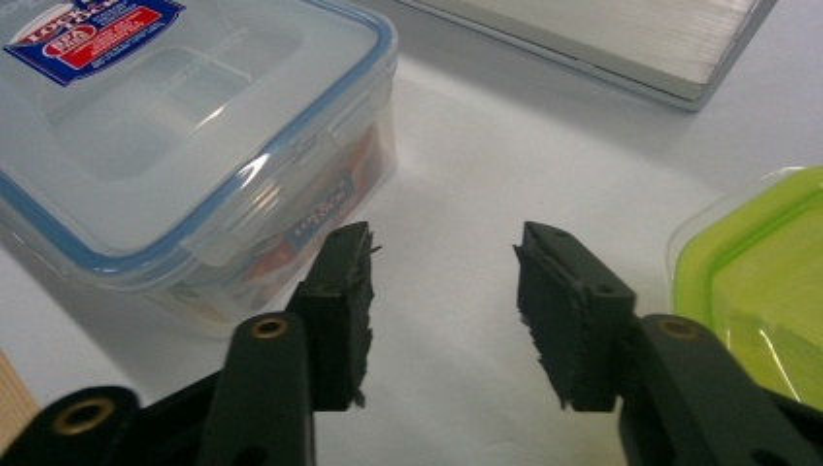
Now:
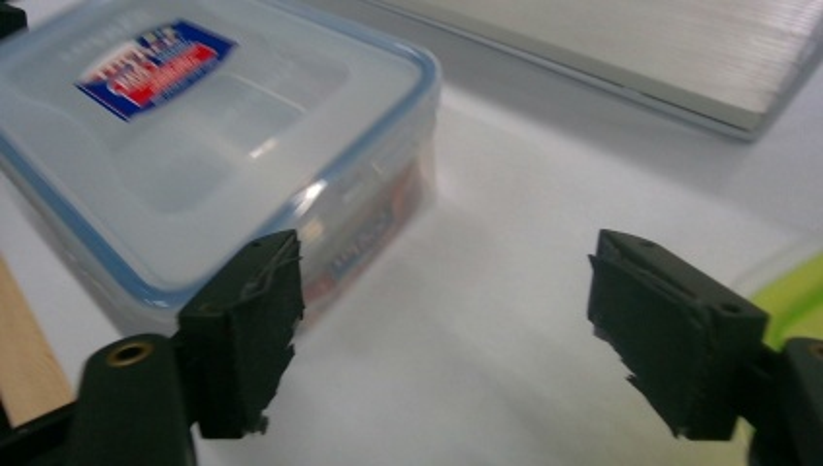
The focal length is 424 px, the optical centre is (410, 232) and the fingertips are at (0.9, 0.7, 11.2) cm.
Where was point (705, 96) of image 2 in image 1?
[652, 67]
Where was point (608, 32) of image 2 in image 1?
[562, 5]
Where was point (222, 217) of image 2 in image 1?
[172, 184]
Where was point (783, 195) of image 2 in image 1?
[719, 160]
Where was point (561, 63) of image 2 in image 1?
[518, 36]
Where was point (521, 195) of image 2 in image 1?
[479, 164]
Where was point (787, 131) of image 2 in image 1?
[726, 101]
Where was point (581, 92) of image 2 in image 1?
[537, 64]
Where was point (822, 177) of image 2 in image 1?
[753, 143]
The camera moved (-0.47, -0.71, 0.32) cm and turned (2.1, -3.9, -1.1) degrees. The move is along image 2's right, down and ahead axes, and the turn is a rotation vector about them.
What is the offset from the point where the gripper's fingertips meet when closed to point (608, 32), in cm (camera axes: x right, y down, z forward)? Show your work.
In image 1: (562, 5)
Lens distortion: small, but the shift is too small to rely on once the turn is undone
Depth ≈ 23.2 cm
Right of the camera ≈ 10.9 cm
Down from the camera ≈ -11.1 cm
From the fingertips = (right, down, depth) - fingertips = (10.9, -11.1, 23.2) - (0.9, 0.7, 11.2) = (10.0, -11.8, 12.0) cm
Is that point where the fingertips would close? no
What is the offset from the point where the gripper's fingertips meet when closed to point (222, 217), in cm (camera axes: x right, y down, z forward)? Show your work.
In image 1: (172, 184)
Lens distortion: small
With the camera's turn undone = (172, 184) rotated by (-2.1, 3.9, 1.1) degrees = (210, 197)
Parallax in y = 197 - 217 = -20 px
Pixels from centre = 197 - 232 = -35 px
Depth = (focal length * move down - pixels from centre * move ahead) / parallax = (424 * (-0.71) - (-35) * 0.32) / (-20) = (-301.04 - (-11.2)) / (-20) = -289.84 / (-20) = 14.5 cm
Right of the camera = (x - centre x) * depth / focal length = (222 - 410) * 14.5 / 424 = -6.4 cm
Down from the camera = (y - centre y) * depth / focal length = (217 - 232) * 14.5 / 424 = -0.5 cm
From the fingertips = (right, down, depth) - fingertips = (-6.4, -0.5, 14.5) - (0.9, 0.7, 11.2) = (-7.3, -1.2, 3.3) cm
Is that point where the fingertips would close? no
